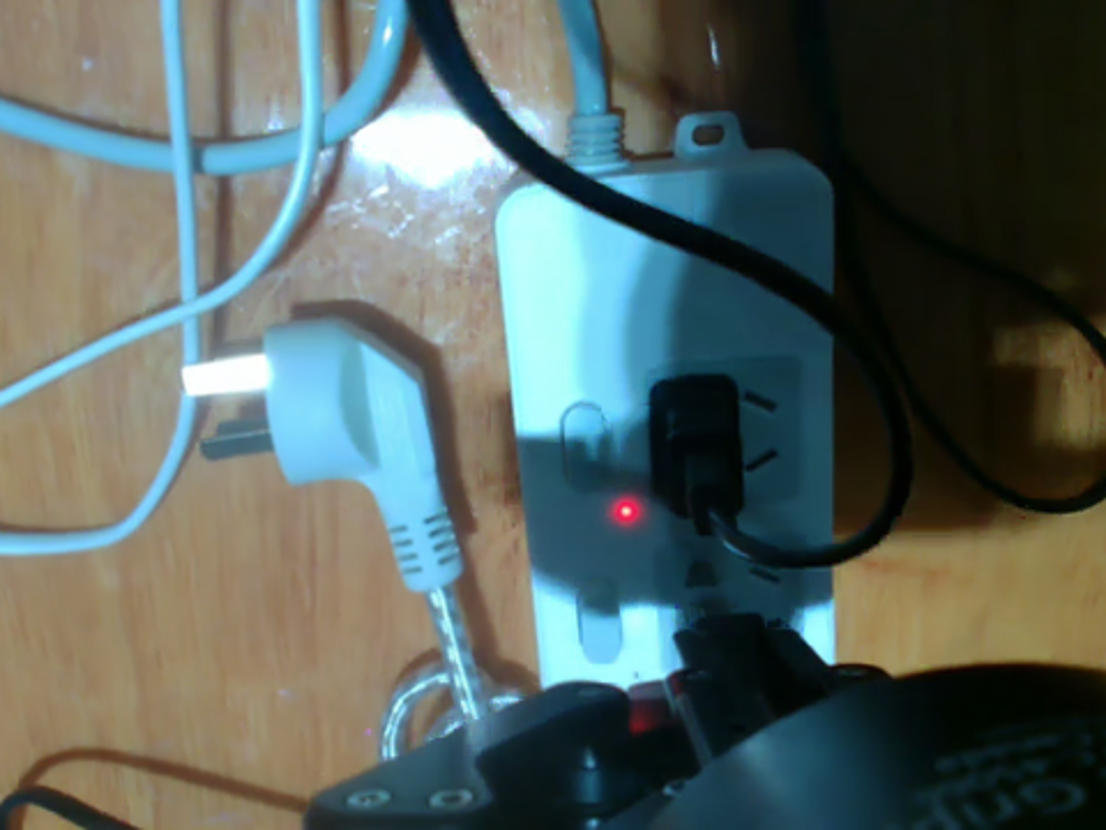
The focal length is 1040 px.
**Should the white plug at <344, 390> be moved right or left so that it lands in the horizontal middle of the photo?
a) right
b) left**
a

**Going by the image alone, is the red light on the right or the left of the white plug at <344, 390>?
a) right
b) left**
a

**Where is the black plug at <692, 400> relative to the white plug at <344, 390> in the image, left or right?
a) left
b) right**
b

